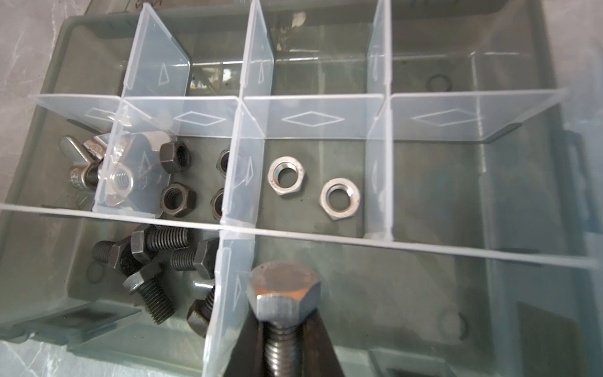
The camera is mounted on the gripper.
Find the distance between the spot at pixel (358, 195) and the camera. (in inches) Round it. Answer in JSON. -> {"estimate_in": 6}
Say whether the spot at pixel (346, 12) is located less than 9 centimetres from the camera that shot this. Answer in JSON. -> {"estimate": false}
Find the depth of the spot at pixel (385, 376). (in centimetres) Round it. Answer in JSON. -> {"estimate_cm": 13}
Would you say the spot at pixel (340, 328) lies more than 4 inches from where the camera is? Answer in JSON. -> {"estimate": true}
